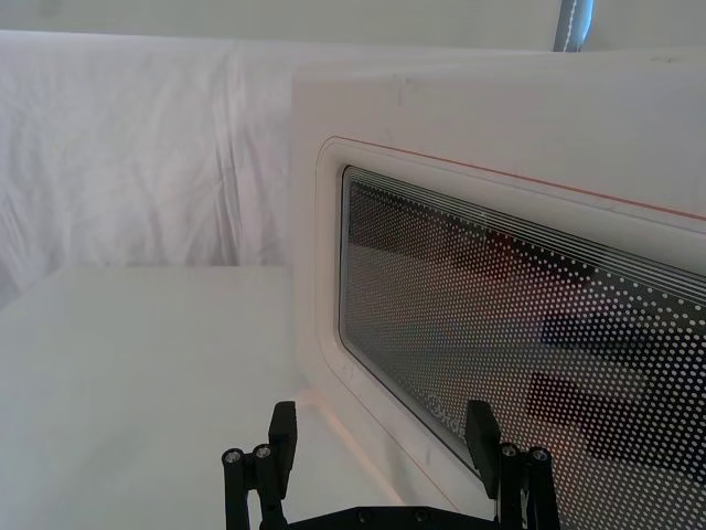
* **measured depth of pixel (174, 318) (inches):** 20
* **measured depth of pixel (92, 468) (inches):** 12
* **measured depth of pixel (339, 423) (inches):** 13
* **measured depth of pixel (85, 361) (inches):** 16
* **measured depth of pixel (20, 466) (inches):** 12
* **measured depth of pixel (307, 240) (inches):** 13
* **pixel (177, 48) depth from viewpoint (inches):** 23
